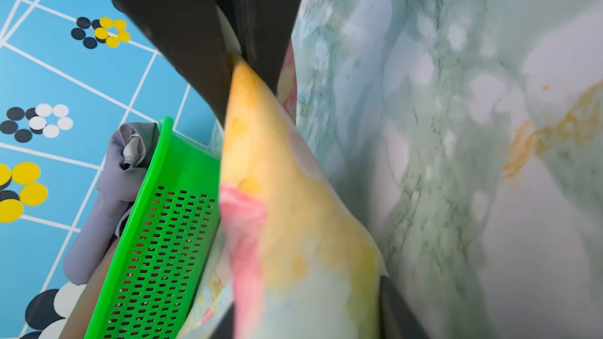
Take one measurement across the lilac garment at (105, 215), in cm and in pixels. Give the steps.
Real size ≈ 25.6 cm
Edges: (79, 284), (140, 123)
Size in pixels = √((140 − 79)² + (284 − 123)²) = 172 px
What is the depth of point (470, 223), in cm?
11.2
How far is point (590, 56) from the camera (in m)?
0.095
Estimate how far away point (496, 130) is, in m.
0.115
